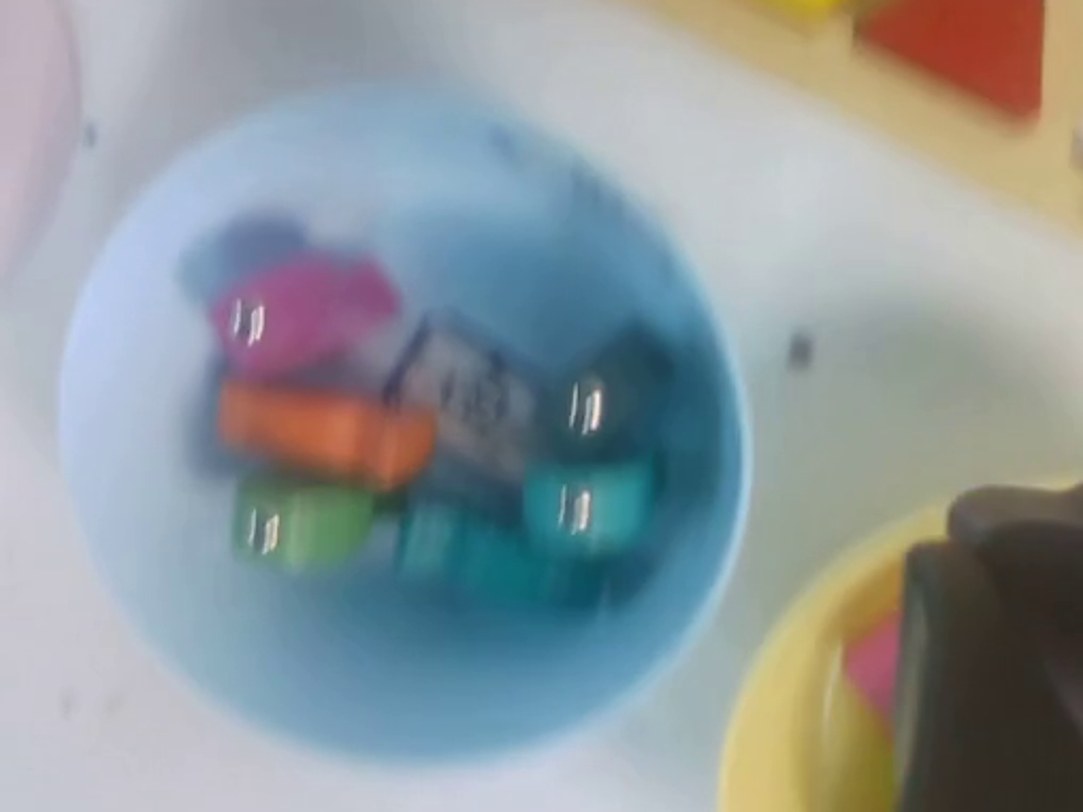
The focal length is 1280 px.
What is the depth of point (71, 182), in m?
0.274
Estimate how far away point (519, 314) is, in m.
0.256
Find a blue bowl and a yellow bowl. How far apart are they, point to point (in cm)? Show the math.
Blue bowl: pixel (152, 574), depth ≈ 23.2 cm
Yellow bowl: pixel (777, 764), depth ≈ 24.1 cm
Difference across the image ≈ 11.8 cm
Depth difference = 24.1 - 23.2 = 0.9 cm
Total distance = √(difference across the image² + depth difference²) = √(11.8² + 0.9²) = 11.8 cm
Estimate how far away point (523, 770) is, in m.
0.273
